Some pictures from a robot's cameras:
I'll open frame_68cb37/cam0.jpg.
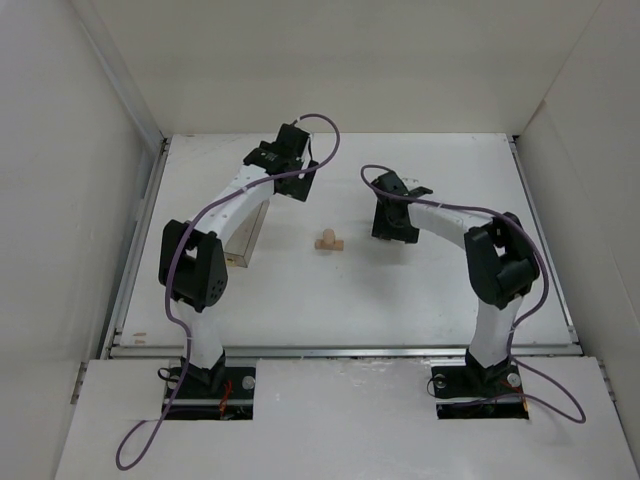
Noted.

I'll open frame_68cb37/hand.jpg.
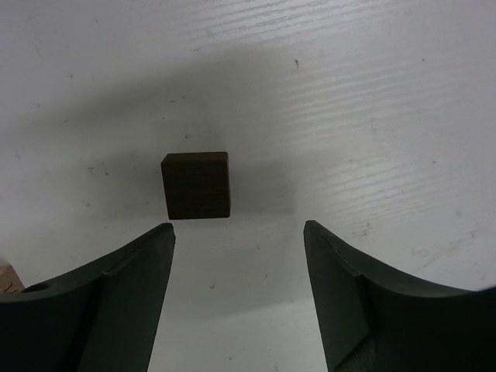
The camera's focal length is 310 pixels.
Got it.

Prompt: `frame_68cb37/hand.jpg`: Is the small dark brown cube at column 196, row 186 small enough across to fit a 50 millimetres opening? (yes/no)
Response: yes

